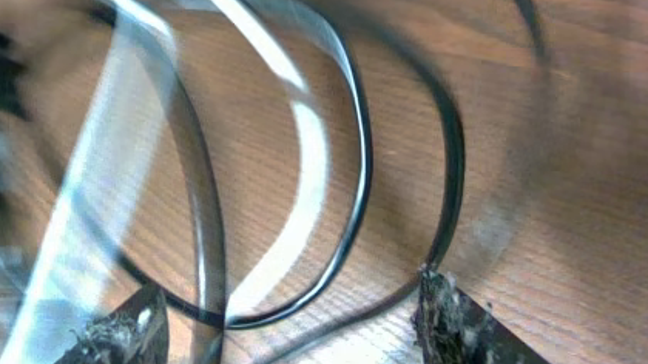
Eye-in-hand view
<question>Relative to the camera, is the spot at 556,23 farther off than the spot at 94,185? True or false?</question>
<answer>false</answer>
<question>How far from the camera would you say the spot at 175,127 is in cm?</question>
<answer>29.6</answer>
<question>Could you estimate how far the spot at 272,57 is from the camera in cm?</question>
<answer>27.5</answer>
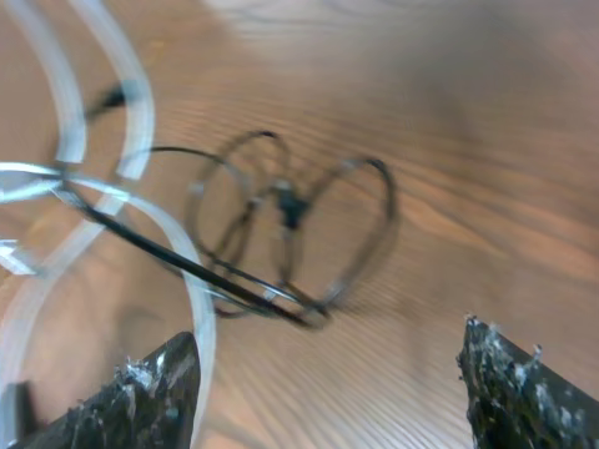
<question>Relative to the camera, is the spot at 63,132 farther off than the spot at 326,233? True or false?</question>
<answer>true</answer>
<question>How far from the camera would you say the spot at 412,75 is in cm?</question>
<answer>34.9</answer>
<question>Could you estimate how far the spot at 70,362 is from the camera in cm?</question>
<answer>52.1</answer>
